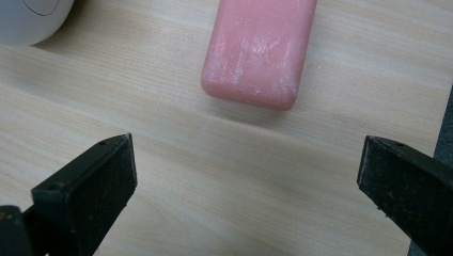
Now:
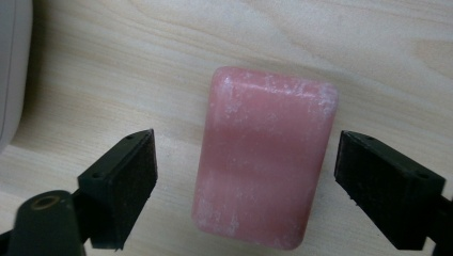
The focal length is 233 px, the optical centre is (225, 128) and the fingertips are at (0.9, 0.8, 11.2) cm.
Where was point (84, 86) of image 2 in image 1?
[122, 4]
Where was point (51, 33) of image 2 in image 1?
out of view
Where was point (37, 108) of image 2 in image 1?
[78, 21]
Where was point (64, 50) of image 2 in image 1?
out of view
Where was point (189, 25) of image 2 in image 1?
out of view
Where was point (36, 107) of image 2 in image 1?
[77, 20]
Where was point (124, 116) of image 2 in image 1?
[150, 26]
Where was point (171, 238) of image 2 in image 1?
[175, 132]
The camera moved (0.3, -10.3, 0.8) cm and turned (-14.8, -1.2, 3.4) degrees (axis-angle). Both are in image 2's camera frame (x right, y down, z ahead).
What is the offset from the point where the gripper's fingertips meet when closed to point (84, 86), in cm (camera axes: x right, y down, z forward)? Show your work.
Match in image 1: (122, 4)
Lens distortion: small
Without the rotation = (122, 4) rotated by (14.8, 1.2, -3.4) degrees = (98, -78)
Shift in y = -78 − 86 = -164 px
Pixels from centre = -78 − 128 = -206 px
Depth = (focal length × move down − pixels from centre × move ahead) ÷ shift = (233 × (-10.3) − (-206) × 0.8) ÷ (-164) = (-2399.9 − (-164.8)) ÷ (-164) = -2235.1 ÷ (-164) = 13.6 cm
Right of the camera = (x − centre x) × depth ÷ focal length = (84 − 225) × 13.6 ÷ 233 = -8.2 cm
Down from the camera = (y − centre y) × depth ÷ focal length = (86 − 128) × 13.6 ÷ 233 = -2.5 cm
From the fingertips = (right, down, depth) − fingertips = (-8.2, -2.5, 13.6) − (0.9, 0.8, 11.2) = (-9.1, -3.3, 2.4) cm
If I closed now, would that point be between the fingertips? no
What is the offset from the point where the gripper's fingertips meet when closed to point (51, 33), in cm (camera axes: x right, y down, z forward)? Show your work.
Match in image 1: out of view, so can't triangulate
Depth ≈ 13.1 cm
Right of the camera = (x − centre x) × depth ÷ focal length = (51 − 225) × 13.1 ÷ 233 = -9.8 cm
Down from the camera = (y − centre y) × depth ÷ focal length = (33 − 128) × 13.1 ÷ 233 = -5.3 cm
From the fingertips = (right, down, depth) − fingertips = (-9.8, -5.3, 13.1) − (0.9, 0.8, 11.2) = (-10.7, -6.1, 1.9) cm
If I closed now, would that point be between the fingertips? no
